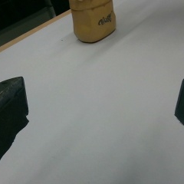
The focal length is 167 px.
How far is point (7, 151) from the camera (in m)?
0.174
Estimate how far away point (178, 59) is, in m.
0.222
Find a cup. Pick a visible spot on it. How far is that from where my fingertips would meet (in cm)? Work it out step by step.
Where the fingertips would meet: pixel (104, 95), depth ≈ 11.2 cm
Cup: pixel (93, 21), depth ≈ 28.4 cm
Ahead = object depth - fingertip depth = 28.4 - 11.2 = 17.2 cm
Right of the fingertips ≈ -0.3 cm
Down from the fingertips ≈ -12.3 cm
Distance = √(ahead² + right² + down²) = √(17.2² + (-0.3)² + (-12.3)²) = 21.1 cm
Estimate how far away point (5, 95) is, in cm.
7.9
